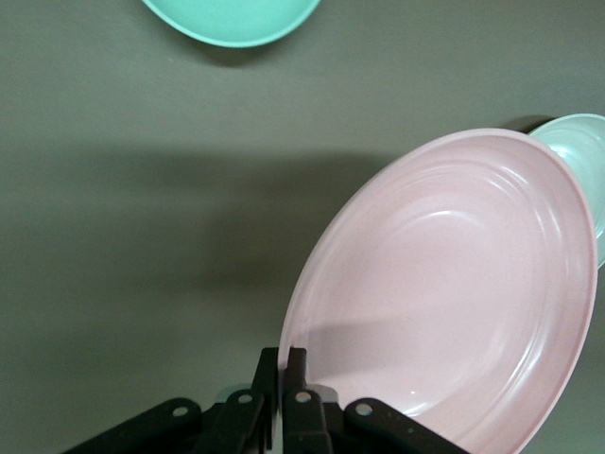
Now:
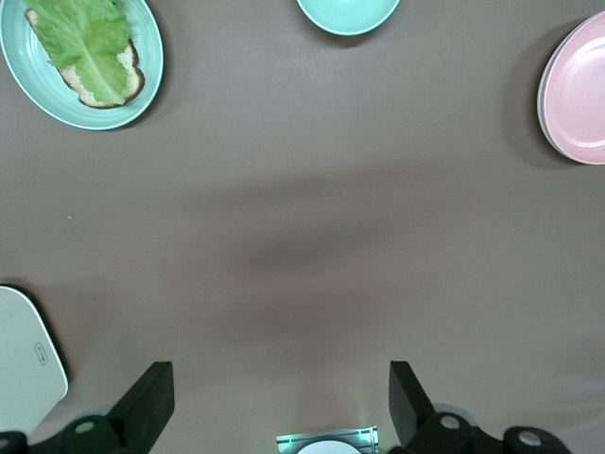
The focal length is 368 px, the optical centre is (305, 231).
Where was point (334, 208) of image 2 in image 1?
[164, 320]
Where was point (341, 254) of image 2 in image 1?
[170, 389]
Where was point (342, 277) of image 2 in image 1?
hidden
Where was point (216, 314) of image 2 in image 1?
out of view
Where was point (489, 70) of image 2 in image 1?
hidden
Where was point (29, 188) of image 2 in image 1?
out of view
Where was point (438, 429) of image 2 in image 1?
on the gripper
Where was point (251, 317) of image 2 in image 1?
out of view
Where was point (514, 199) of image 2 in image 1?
hidden
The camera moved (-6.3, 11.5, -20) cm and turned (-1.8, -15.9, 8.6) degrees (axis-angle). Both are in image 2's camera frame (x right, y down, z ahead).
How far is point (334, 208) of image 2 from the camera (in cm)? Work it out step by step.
Same point in image 1: (164, 320)
Lens distortion: small
With the camera's turn undone = (164, 320) rotated by (1.8, 15.9, -8.6) degrees = (285, 314)
Disparity in y = 314 - 208 = 106 px
Pixels from centre = 314 - 231 = 83 px
Depth = (focal length × move down - pixels from centre × move ahead) / disparity = (368 × 11.5 - 83 × (-20)) / 106 = (4232 - (-1660)) / 106 = 5892 / 106 = 55.6 cm
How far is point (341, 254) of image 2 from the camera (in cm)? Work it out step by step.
Same point in image 1: (170, 389)
Lens distortion: small
With the camera's turn undone = (170, 389) rotated by (1.8, 15.9, -8.6) degrees = (301, 378)
Disparity in y = 378 - 254 = 124 px
Pixels from centre = 378 - 231 = 147 px
Depth = (focal length × move down - pixels from centre × move ahead) / disparity = (368 × 11.5 - 147 × (-20)) / 124 = (4232 - (-2940)) / 124 = 7172 / 124 = 57.8 cm
